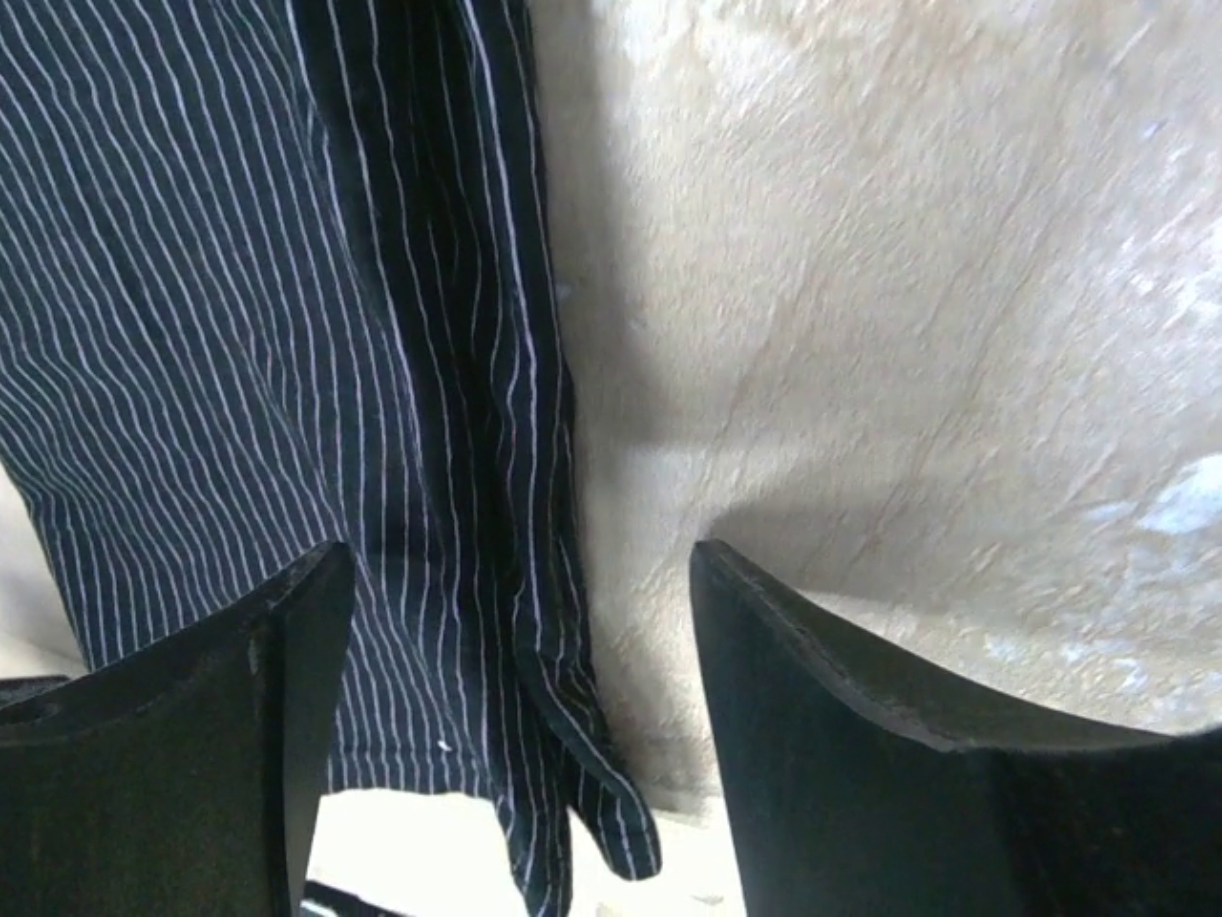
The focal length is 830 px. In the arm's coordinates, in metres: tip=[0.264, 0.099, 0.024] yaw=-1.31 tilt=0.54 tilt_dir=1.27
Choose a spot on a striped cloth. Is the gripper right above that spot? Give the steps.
Striped cloth: at (191, 195)
Spot straight below the gripper: (534, 541)
Error right in the image ≈ -0.069 m
Error up in the image ≈ 0.054 m
Image right, in the arm's axes = (cos(yaw), sin(yaw)) = (cos(-1.31), sin(-1.31)) = (0.258, -0.966)
Image up, in the arm's axes = (-sin(yaw), cos(yaw)) = (0.966, 0.258)
Move = error right × image right + error up × image up = -0.069 × (0.258, -0.966) + 0.054 × (0.966, 0.258) = (0.034, 0.081) m
Target = tip + move = (0.264, 0.099) + (0.034, 0.081) = (0.298, 0.180) m
Length of the move = √(0.034² + 0.081²) = 0.088 m
Lined up (within 0.02 m)? 0.088 ≥ 0.02, so no
